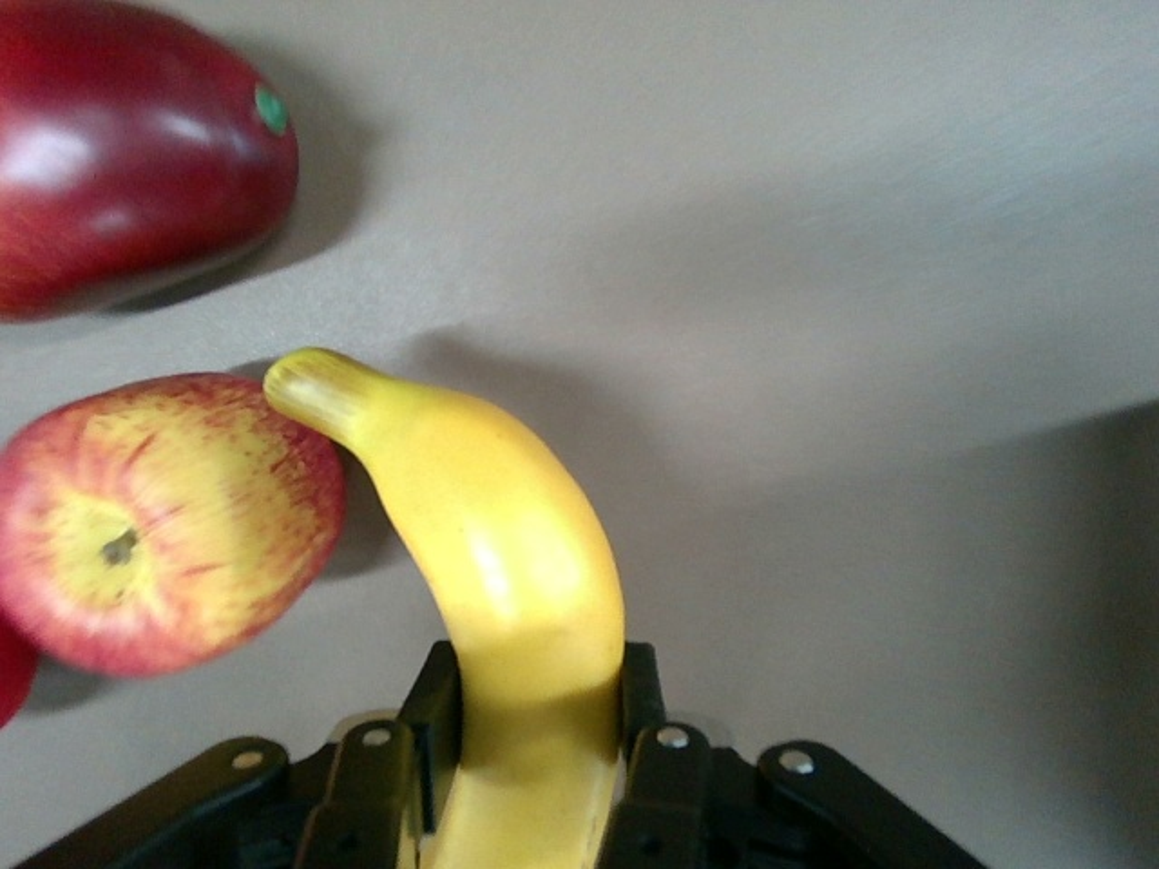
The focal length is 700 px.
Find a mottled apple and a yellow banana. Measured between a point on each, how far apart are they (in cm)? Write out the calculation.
Mottled apple: pixel (163, 522), depth ≈ 14.8 cm
Yellow banana: pixel (498, 580), depth ≈ 13.7 cm
Gap across the image ≈ 7.3 cm
Depth gap = 14.8 − 13.7 = 1.1 cm
Distance = √(gap across the image² + depth gap²) = √(7.3² + 1.1²) = 7.4 cm
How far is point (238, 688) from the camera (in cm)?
23.0
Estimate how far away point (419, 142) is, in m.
0.192
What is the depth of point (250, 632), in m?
0.166
